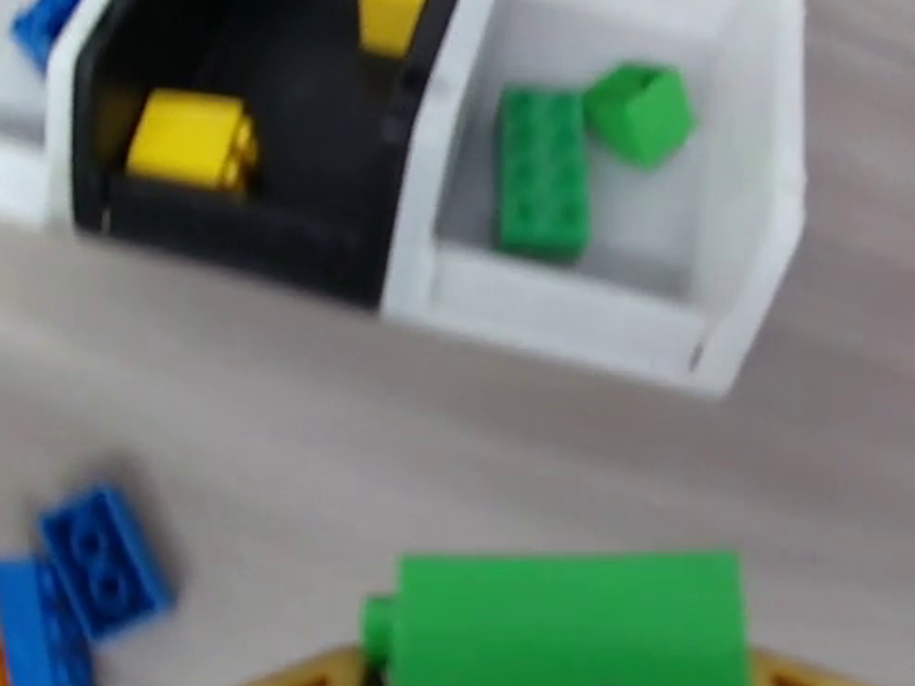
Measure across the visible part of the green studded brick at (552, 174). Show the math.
Actual size: about 3.2 cm
Opposite edges: (498, 174), (586, 174)
Size in the image = 586 - 498 = 88 px
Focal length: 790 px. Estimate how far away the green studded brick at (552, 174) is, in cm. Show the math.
Distance from the camera = focal length * actual size / size in the image = 790 * 3.2 / 88 = 28.7 cm
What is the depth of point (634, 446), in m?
0.281
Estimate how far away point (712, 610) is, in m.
0.073
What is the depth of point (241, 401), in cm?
26.0
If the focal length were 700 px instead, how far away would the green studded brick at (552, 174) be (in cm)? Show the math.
Distance from the camera = focal length * actual size / size in the image = 700 * 3.2 / 88 = 25.5 cm
